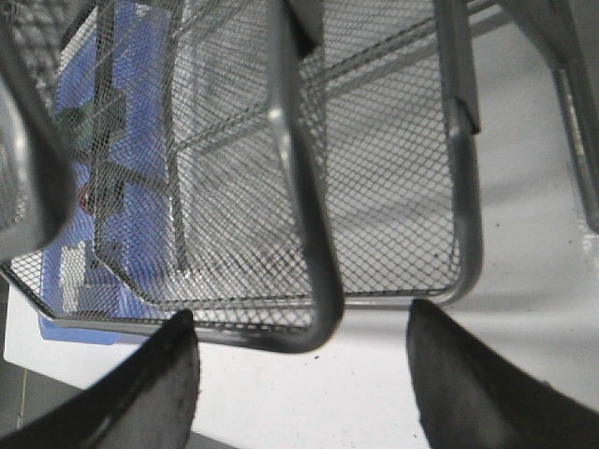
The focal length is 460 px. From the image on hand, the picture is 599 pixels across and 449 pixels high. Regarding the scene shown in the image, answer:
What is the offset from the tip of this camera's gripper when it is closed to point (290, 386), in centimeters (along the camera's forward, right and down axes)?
(14.3, -0.6, 6.5)

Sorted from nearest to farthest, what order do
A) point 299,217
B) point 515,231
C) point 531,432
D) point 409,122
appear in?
point 531,432
point 299,217
point 515,231
point 409,122

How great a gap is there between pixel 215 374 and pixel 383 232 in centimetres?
16.7

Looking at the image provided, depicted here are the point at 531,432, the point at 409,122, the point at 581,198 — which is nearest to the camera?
the point at 531,432

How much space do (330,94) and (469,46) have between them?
0.131 meters

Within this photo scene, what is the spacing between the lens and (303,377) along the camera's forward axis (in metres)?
0.252

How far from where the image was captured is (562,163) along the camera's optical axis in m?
0.168

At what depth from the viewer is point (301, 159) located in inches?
3.07

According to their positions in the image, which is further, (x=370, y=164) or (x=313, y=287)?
(x=370, y=164)

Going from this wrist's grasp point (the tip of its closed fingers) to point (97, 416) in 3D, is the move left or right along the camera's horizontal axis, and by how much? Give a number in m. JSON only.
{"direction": "left", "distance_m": 0.033}

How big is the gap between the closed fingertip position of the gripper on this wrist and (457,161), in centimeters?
6.1

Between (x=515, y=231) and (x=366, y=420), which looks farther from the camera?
(x=366, y=420)

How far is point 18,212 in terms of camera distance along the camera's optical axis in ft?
0.236

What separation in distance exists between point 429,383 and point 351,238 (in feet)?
0.459

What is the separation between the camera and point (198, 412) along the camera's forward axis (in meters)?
0.324

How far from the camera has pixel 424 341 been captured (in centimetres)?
10.0

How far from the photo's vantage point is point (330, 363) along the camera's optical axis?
239 mm

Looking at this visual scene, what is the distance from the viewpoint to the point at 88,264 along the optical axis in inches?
11.28

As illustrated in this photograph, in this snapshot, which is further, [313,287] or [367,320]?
[367,320]

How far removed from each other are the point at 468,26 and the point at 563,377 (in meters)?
0.122

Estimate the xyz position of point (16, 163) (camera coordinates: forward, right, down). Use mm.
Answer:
(62, -38, -7)

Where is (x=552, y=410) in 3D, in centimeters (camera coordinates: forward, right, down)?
(6.7, 3.7, 2.8)

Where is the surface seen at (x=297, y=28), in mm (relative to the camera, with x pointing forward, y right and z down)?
(80, 0, -32)

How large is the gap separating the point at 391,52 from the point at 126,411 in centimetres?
20.2

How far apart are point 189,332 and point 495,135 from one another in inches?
5.77

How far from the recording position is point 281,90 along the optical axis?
78 millimetres

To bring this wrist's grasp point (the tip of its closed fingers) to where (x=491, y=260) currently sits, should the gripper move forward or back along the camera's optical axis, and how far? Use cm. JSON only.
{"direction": "forward", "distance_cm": 6.7}
